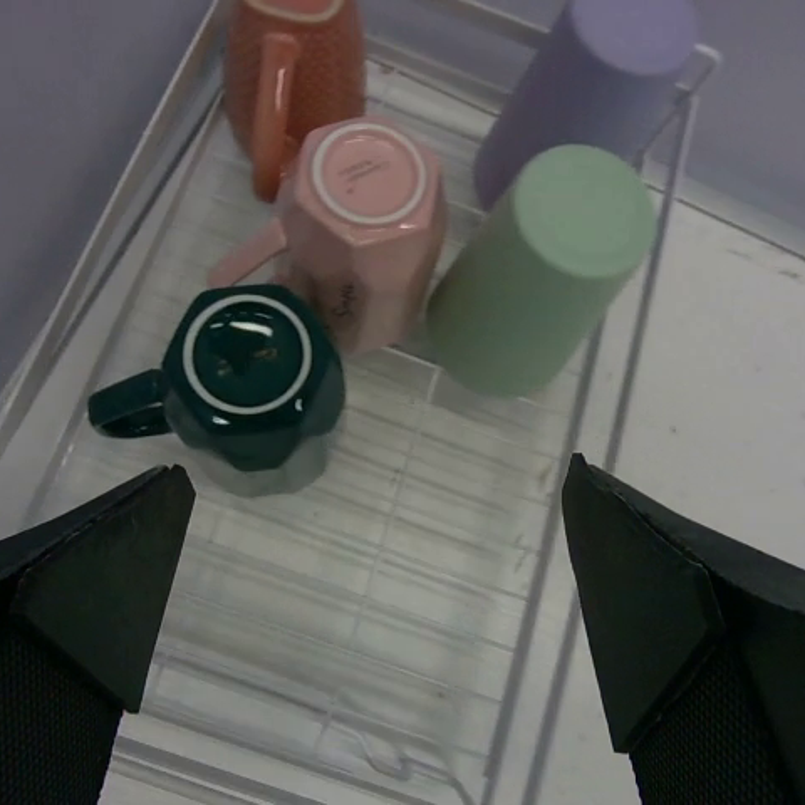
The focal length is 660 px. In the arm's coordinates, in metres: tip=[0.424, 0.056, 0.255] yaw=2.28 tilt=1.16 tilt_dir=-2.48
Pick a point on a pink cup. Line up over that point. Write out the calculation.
Pink cup: pixel (363, 208)
Spot straight below the gripper: (334, 579)
Gap right in the image ≈ 0.002 m
Gap up in the image ≈ 0.135 m
Image right, in the arm's axes = (cos(yaw), sin(yaw)) = (cos(2.28), sin(2.28)) = (-0.651, 0.759)
Image up, in the arm's axes = (-sin(yaw), cos(yaw)) = (-0.759, -0.651)
Move = gap right × image right + gap up × image up = 0.002 × (-0.651, 0.759) + 0.135 × (-0.759, -0.651) = (-0.104, -0.086) m
New position = tip + move = (0.424, 0.056) + (-0.104, -0.086) = (0.320, -0.030) m
Length of the move = √((-0.104)² + (-0.086)²) = 0.135 m
Already lined up (within 0.02 m)? 0.135 ≥ 0.02, so no
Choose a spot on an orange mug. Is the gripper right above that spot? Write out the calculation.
Orange mug: pixel (296, 76)
Spot straight below the gripper: (334, 579)
Gap right in the image ≈ -0.030 m
Gap up in the image ≈ 0.226 m
Image right, in the arm's axes = (cos(yaw), sin(yaw)) = (cos(2.28), sin(2.28)) = (-0.651, 0.759)
Image up, in the arm's axes = (-sin(yaw), cos(yaw)) = (-0.759, -0.651)
Move = gap right × image right + gap up × image up = -0.030 × (-0.651, 0.759) + 0.226 × (-0.759, -0.651) = (-0.152, -0.170) m
New position = tip + move = (0.424, 0.056) + (-0.152, -0.170) = (0.272, -0.114) m
Length of the move = √((-0.152)² + (-0.170)²) = 0.228 m
Lined up (within 0.02 m)? 0.228 ≥ 0.02, so no
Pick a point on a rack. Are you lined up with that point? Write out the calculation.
Rack: pixel (363, 555)
Spot straight below the gripper: (334, 579)
Gap right in the image ≈ 0.017 m
Gap up in the image ≈ 0.013 m
Image right, in the arm's axes = (cos(yaw), sin(yaw)) = (cos(2.28), sin(2.28)) = (-0.651, 0.759)
Image up, in the arm's axes = (-sin(yaw), cos(yaw)) = (-0.759, -0.651)
Move = gap right × image right + gap up × image up = 0.017 × (-0.651, 0.759) + 0.013 × (-0.759, -0.651) = (-0.021, 0.004) m
New position = tip + move = (0.424, 0.056) + (-0.021, 0.004) = (0.403, 0.060) m
Length of the move = √((-0.021)² + 0.004²) = 0.021 m
Lined up (within 0.02 m)? 0.021 ≥ 0.02, so no
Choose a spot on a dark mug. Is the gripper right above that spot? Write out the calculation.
Dark mug: pixel (252, 386)
Spot straight below the gripper: (334, 579)
Gap right in the image ≈ -0.036 m
Gap up in the image ≈ 0.059 m
Image right, in the arm's axes = (cos(yaw), sin(yaw)) = (cos(2.28), sin(2.28)) = (-0.651, 0.759)
Image up, in the arm's axes = (-sin(yaw), cos(yaw)) = (-0.759, -0.651)
Move = gap right × image right + gap up × image up = -0.036 × (-0.651, 0.759) + 0.059 × (-0.759, -0.651) = (-0.021, -0.066) m
New position = tip + move = (0.424, 0.056) + (-0.021, -0.066) = (0.403, -0.010) m
Length of the move = √((-0.021)² + (-0.066)²) = 0.069 m
Lined up (within 0.02 m)? 0.069 ≥ 0.02, so no
